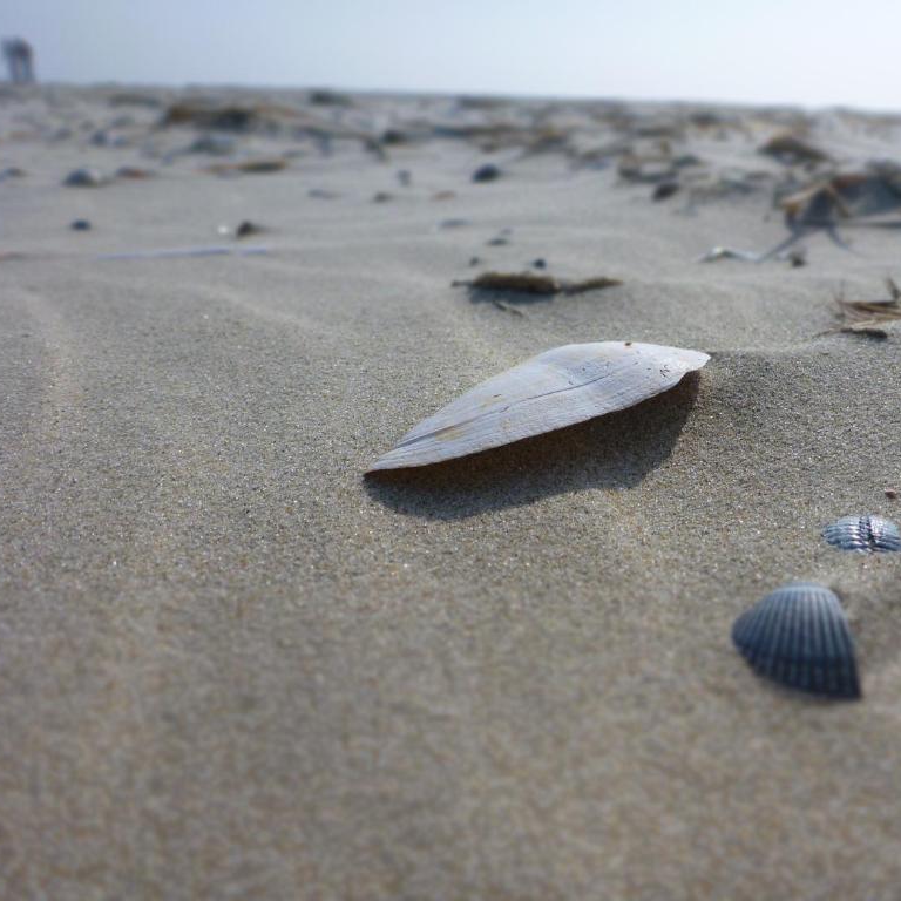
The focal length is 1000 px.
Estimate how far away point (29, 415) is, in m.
0.288
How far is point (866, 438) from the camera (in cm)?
28.1
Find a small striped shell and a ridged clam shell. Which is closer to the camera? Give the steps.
Small striped shell: pixel (800, 641), depth ≈ 20.9 cm
Ridged clam shell: pixel (544, 399), depth ≈ 27.2 cm
Depths: 20.9 < 27.2
Answer: small striped shell
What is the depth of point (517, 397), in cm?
27.2
